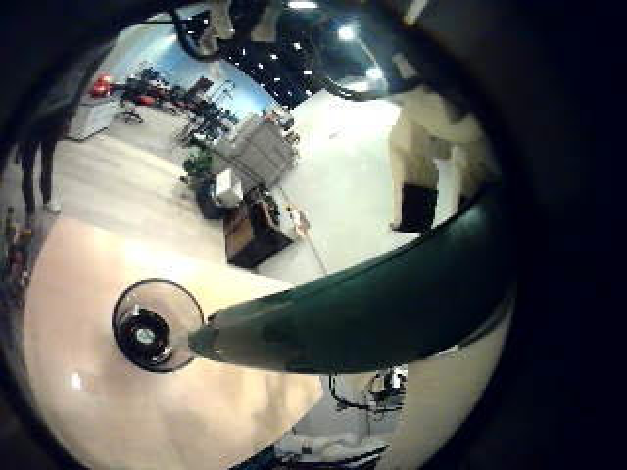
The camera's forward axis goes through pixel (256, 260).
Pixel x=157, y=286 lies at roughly 0.18 m from the camera.
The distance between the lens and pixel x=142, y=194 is 1.23 m.
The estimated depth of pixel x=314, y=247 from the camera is 1.44 m.
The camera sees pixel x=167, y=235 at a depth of 1.28 m.
